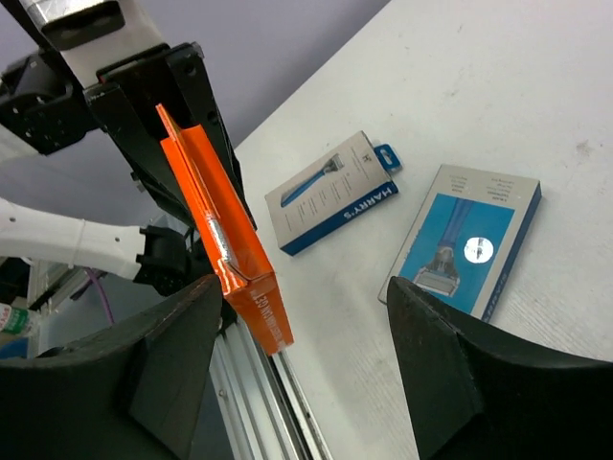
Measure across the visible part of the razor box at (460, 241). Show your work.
Physical size ≈ 11.3 cm
Endpoints: (415, 222), (512, 263)
Size in pixels = √((512 - 415)² + (263 - 222)²) = 105 px
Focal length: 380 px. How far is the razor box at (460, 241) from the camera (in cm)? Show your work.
Distance from the camera = focal length · physical size / size in pixels = 380 · 11.3 / 105 = 40.9 cm
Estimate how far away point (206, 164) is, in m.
0.195
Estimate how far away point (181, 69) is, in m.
0.234
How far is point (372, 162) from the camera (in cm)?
53.3
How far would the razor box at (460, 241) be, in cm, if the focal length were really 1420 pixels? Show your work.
Distance from the camera = focal length · physical size / size in pixels = 1420 · 11.3 / 105 = 152.8 cm
